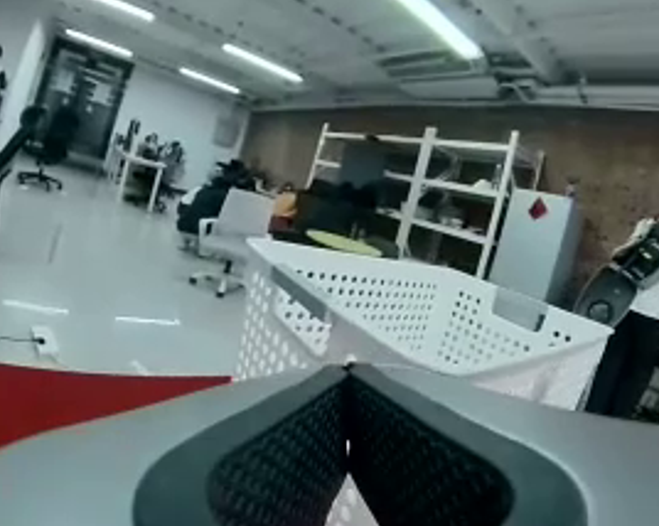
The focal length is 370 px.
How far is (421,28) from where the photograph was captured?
3142 mm

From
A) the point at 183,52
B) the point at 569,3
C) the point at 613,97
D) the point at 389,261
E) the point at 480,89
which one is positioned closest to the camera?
the point at 389,261

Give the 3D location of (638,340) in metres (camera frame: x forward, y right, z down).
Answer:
(1.996, 1.952, 0.590)

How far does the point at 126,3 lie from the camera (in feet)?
11.074

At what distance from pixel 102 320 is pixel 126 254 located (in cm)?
138.4

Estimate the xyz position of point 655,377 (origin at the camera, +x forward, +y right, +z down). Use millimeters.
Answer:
(2318, 2461, 1011)

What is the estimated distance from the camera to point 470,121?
153.20 inches

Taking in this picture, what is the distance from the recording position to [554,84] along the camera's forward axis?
2.980 m

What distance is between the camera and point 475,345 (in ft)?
1.680

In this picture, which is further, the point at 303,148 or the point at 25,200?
the point at 303,148

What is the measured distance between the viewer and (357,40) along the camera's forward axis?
378.8cm

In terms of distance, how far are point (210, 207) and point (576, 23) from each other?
378.8 cm

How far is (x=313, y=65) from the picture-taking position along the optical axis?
188.75 inches

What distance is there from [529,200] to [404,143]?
1727 millimetres

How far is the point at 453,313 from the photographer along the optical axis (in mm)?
549

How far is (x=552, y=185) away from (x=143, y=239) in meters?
4.256

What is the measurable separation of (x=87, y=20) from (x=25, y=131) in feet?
12.310

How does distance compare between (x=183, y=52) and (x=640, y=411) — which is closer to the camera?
(x=640, y=411)

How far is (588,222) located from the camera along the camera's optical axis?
2.936m

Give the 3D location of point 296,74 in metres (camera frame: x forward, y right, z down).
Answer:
(4.801, -0.501, -2.645)

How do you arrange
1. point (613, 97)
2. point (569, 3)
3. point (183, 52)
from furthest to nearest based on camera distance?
point (183, 52), point (613, 97), point (569, 3)

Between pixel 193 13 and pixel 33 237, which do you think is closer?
pixel 33 237

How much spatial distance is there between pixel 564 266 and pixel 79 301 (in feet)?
11.801
